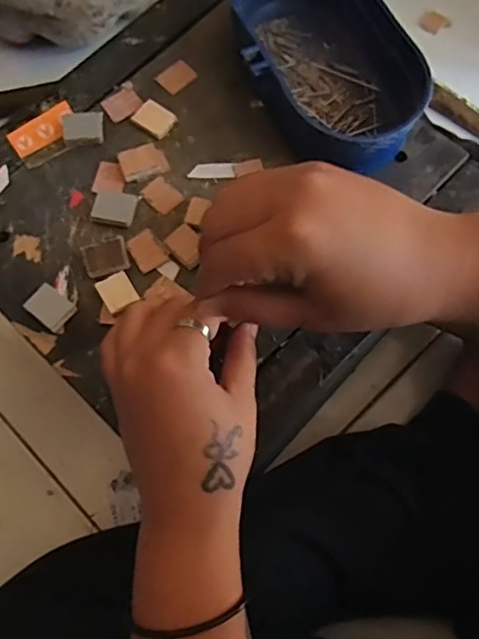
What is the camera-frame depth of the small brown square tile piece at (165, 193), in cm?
36.0
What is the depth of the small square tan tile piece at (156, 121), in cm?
37.3
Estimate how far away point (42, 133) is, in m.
0.37
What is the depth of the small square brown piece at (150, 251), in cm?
35.0
